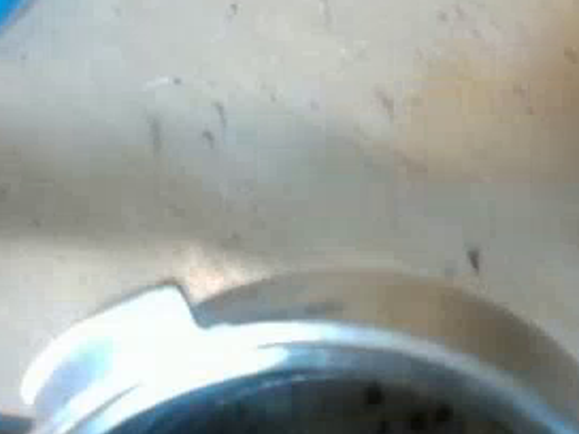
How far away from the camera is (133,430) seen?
0.105 metres

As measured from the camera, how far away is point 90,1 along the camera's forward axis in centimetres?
20.6

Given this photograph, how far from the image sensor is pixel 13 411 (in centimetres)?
22.3

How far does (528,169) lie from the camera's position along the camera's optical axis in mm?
195

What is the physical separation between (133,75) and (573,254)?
0.242ft

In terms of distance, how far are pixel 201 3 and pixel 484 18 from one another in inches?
1.70

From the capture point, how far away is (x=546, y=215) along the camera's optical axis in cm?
19.6

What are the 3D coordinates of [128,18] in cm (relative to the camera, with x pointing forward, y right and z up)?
(20.5, -2.5, 3.1)

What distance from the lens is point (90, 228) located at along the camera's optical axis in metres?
0.213

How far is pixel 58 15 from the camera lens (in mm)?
208

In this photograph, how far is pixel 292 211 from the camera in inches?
8.06

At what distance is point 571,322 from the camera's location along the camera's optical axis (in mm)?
198

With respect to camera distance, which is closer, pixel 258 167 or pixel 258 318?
pixel 258 318

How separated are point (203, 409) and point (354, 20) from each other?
0.323 feet

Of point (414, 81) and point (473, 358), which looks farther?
point (414, 81)

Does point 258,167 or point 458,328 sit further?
point 258,167

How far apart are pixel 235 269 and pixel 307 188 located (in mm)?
18

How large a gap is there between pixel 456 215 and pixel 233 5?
47mm

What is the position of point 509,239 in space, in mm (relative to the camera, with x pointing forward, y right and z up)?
(198, 34, -3)

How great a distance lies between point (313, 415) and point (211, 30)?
0.101 meters

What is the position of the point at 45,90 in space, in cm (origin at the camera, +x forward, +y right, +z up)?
(21.0, -3.9, 2.0)
